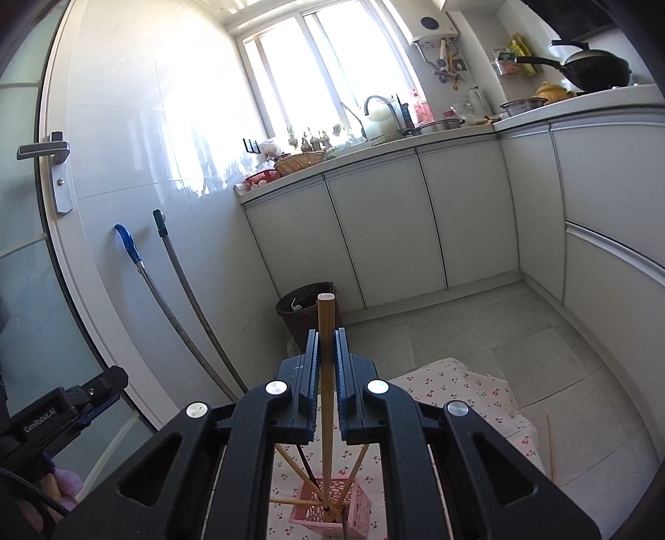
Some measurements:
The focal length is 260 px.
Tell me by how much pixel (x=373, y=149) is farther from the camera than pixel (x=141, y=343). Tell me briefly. Compared with pixel (x=141, y=343), pixel (x=373, y=149) is farther from the lens by 45.0 cm.
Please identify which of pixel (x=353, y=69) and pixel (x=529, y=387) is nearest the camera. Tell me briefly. Depth-wise, of pixel (x=353, y=69) and pixel (x=529, y=387), the nearer is pixel (x=529, y=387).
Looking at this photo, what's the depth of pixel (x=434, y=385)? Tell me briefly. Pixel (x=434, y=385) sits 44.1 cm from the camera.
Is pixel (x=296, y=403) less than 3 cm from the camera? Nope.
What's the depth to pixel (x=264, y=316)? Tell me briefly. The distance from the camera to pixel (x=264, y=316) is 108.6 cm.
